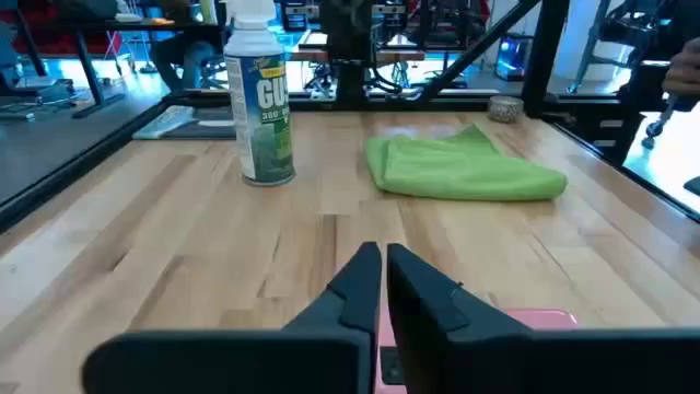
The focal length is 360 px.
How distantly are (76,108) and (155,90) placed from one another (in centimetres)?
84.5

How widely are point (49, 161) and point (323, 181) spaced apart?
2977 mm

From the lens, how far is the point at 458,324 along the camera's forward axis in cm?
6.0

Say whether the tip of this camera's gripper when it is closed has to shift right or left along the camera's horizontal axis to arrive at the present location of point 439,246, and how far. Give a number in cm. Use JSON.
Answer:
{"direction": "right", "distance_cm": 7.4}

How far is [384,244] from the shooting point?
1.136 ft

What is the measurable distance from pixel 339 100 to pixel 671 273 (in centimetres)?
57.4

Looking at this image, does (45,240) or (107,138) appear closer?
(45,240)

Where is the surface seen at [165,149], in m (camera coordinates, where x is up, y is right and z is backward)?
(0.080, -0.292, -0.552)

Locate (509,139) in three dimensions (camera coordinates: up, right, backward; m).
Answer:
(0.101, 0.261, -0.587)

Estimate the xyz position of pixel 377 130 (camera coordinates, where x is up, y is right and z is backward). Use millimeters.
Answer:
(122, 45, -623)

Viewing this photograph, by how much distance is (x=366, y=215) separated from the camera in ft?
1.285

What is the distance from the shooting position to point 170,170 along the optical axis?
1.601 feet

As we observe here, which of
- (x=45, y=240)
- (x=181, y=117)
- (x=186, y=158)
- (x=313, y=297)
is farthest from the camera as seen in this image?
(x=181, y=117)

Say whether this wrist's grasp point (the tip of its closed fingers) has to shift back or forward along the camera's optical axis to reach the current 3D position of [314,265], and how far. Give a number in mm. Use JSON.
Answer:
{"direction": "forward", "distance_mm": 213}

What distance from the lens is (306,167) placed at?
496 millimetres

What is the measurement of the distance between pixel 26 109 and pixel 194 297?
434.9cm

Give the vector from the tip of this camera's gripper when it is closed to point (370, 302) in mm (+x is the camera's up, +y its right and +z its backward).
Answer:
(-1, -7, 42)

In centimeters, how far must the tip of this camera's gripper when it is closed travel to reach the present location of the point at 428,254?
23.4

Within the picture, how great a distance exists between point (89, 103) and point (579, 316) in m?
4.524

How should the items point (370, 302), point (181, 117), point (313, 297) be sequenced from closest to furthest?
point (370, 302) < point (313, 297) < point (181, 117)

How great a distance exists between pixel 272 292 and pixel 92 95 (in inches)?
172.04

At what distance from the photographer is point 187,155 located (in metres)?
0.532

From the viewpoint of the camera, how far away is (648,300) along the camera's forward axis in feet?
0.927

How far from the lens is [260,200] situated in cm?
41.9

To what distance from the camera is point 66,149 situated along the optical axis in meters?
2.686

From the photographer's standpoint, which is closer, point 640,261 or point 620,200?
point 640,261

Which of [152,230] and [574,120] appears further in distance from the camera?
[574,120]
